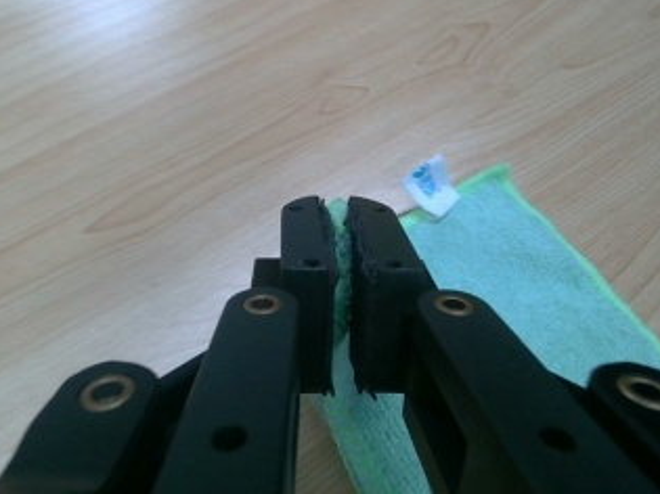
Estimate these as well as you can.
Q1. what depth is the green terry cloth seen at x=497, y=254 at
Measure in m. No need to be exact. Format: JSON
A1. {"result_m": 0.21}

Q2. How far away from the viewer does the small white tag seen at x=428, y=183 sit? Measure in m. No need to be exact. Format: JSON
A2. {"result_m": 0.22}

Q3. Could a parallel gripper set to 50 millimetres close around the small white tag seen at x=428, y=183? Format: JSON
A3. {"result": true}

